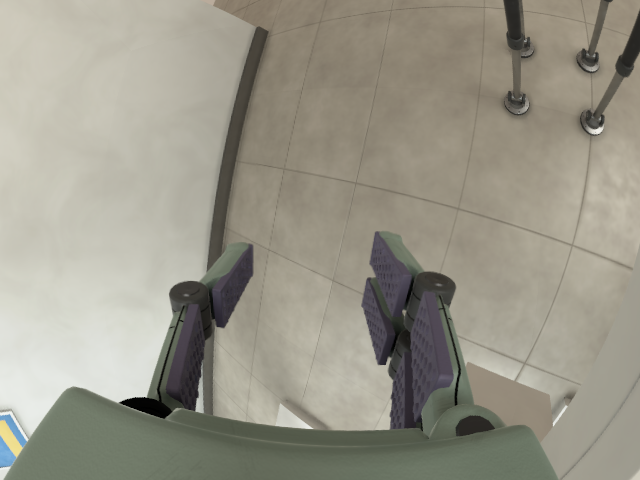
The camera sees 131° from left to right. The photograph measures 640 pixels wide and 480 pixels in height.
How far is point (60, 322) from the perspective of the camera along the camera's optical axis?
105.0cm

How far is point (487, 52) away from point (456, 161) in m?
0.484

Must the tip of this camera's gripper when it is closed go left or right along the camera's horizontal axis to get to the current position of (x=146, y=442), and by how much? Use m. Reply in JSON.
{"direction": "left", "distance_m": 0.019}

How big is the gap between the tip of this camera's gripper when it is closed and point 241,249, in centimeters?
3.6

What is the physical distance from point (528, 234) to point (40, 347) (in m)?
2.405

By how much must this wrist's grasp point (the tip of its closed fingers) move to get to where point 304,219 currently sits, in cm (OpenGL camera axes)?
(-7.1, 12.0, -124.2)

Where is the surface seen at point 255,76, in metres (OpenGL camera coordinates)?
(-0.424, 1.076, -1.594)

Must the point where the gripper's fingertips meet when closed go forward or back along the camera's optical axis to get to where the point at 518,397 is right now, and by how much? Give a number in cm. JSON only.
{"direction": "forward", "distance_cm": 18.9}

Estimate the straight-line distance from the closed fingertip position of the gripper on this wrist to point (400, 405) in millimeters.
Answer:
71

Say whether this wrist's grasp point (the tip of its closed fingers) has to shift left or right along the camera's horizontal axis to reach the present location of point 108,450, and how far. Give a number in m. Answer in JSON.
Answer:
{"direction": "left", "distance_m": 0.024}

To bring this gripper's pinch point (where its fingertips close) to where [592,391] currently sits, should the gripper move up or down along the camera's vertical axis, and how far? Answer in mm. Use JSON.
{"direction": "down", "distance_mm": 85}

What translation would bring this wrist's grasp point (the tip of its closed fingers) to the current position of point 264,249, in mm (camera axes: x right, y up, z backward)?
(-309, -35, -1434)

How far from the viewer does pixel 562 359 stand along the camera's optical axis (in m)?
0.666

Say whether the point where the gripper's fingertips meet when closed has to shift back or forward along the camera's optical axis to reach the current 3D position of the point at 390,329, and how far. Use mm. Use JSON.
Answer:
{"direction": "back", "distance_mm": 24}

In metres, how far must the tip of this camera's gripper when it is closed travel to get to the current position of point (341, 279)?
1.136

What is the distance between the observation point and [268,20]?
5.000 ft

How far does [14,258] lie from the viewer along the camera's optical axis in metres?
0.790

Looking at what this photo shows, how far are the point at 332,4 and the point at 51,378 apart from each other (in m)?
2.798

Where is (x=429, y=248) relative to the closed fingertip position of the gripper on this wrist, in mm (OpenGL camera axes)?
(416, -13, -869)

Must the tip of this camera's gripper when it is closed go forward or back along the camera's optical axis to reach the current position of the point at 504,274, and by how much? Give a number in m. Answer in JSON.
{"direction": "forward", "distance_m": 0.695}
